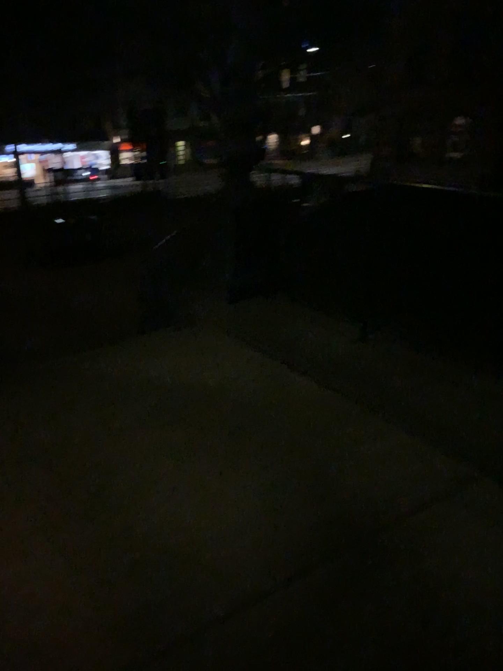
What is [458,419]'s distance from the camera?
277cm

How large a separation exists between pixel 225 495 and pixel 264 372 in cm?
129

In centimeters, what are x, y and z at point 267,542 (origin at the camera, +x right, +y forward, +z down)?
(6, 214, 82)

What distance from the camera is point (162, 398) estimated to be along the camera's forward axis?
3291 millimetres

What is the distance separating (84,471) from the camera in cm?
258

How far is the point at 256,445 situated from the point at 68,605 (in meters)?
1.18

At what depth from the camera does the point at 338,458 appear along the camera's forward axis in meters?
2.67

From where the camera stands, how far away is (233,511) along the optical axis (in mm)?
2311

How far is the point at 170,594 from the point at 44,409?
162 cm

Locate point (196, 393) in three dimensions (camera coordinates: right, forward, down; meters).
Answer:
(-0.32, 3.35, 0.39)

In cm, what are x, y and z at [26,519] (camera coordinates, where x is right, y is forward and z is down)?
(-91, 227, 78)

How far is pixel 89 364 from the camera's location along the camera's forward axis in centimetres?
380

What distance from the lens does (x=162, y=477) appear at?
2.54 m

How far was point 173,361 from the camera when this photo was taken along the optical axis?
3799 millimetres

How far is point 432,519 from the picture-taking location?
7.40 feet

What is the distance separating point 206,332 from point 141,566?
2.38 m
